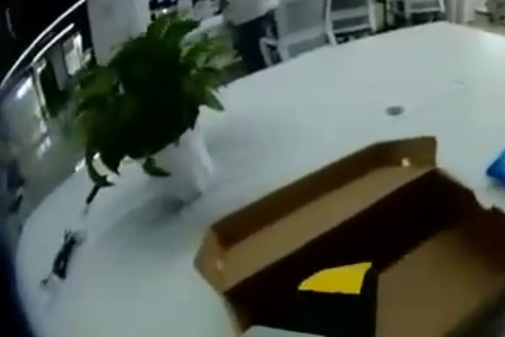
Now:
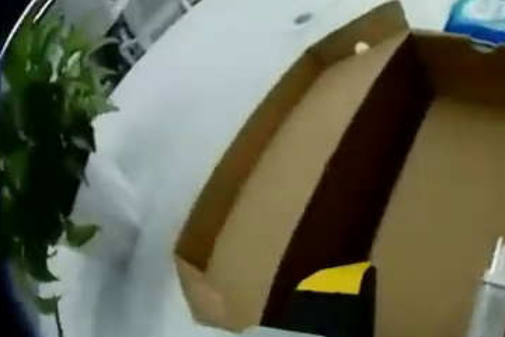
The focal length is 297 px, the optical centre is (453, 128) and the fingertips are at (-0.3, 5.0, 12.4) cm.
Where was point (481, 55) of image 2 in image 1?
[481, 208]
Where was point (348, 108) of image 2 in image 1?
[358, 206]
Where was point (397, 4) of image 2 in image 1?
[434, 141]
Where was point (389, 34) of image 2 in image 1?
[423, 162]
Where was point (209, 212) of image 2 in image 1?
[247, 220]
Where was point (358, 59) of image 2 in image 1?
[397, 171]
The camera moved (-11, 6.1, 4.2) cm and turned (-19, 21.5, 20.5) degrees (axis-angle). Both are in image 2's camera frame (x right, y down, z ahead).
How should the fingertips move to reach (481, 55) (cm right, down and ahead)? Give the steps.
In image 1: (481, 208)
Lens distortion: small
With the camera's turn undone = (481, 208) rotated by (19, -21.5, -20.5) degrees = (378, 115)
Parallax in x = 378 − 481 = -103 px
Pixels from centre = 378 − 453 = -75 px
Depth = (focal length × move right − pixels from centre × move ahead) ÷ parallax = (297 × (-11) − (-75) × 4.2) ÷ (-103) = (-3267 − (-315)) ÷ (-103) = -2952 ÷ (-103) = 28.7 cm
Right of the camera ≈ 2.8 cm
Down from the camera ≈ -7.2 cm
Offset = (right, down, depth) − fingertips = (2.8, -7.2, 28.7) − (-0.3, 5.0, 12.4) = (3.1, -12.2, 16.3) cm
Between the fingers? no
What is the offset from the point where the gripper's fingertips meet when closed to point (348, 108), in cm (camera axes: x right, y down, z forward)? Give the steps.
In image 1: (358, 206)
Lens distortion: small
With the camera's turn undone = (358, 206) rotated by (19, -21.5, -20.5) degrees = (246, 166)
Parallax in x = 246 − 348 = -102 px
Pixels from centre = 246 − 453 = -207 px
Depth = (focal length × move right − pixels from centre × move ahead) ÷ parallax = (297 × (-11) − (-207) × 4.2) ÷ (-102) = (-3267 − (-869.4)) ÷ (-102) = -2397.6 ÷ (-102) = 23.5 cm
Right of the camera ≈ -8.7 cm
Down from the camera ≈ -1.6 cm
Offset = (right, down, depth) − fingertips = (-8.7, -1.6, 23.5) − (-0.3, 5.0, 12.4) = (-8.4, -6.6, 11.1) cm
Between the fingers? no
